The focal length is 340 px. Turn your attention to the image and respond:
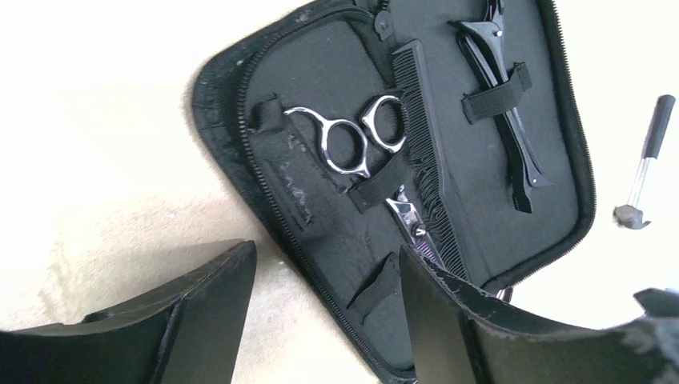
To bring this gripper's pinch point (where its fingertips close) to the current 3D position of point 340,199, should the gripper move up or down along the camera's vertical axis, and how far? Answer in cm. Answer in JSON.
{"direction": "up", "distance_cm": 2.2}

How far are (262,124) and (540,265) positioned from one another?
0.212m

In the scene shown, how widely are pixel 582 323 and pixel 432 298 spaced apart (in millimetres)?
381

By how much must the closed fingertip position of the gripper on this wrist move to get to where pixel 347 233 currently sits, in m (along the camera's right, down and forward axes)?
(0.009, -0.005, 0.022)

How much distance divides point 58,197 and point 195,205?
0.141 ft

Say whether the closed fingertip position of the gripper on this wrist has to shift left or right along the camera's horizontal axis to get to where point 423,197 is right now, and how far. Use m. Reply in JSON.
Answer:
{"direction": "right", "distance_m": 0.052}

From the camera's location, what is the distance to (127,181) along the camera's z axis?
0.401ft

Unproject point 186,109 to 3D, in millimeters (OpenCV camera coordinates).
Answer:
(-60, -33, 130)

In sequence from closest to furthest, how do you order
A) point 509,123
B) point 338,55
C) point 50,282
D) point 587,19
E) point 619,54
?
point 50,282
point 338,55
point 509,123
point 587,19
point 619,54

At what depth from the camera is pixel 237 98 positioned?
0.126 m

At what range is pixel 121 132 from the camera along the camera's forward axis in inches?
4.70

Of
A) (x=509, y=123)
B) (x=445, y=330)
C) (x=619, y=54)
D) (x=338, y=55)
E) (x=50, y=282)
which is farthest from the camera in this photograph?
(x=619, y=54)

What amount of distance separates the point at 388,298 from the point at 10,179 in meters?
0.167

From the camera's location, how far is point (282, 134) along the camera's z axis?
0.463 ft

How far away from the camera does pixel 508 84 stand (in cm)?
18.2

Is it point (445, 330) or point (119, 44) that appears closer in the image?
point (445, 330)

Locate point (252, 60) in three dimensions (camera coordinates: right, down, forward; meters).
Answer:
(-0.034, -0.050, 0.128)

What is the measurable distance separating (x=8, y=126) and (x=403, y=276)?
0.464 ft

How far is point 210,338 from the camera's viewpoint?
9.7 centimetres

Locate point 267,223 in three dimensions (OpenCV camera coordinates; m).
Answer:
(-0.032, 0.012, 0.145)

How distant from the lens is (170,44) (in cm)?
12.4

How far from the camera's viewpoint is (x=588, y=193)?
231 millimetres

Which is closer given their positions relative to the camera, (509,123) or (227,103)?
(227,103)

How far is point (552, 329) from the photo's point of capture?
0.204 feet

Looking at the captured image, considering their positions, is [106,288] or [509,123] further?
[509,123]

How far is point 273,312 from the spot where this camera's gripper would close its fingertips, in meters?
0.043
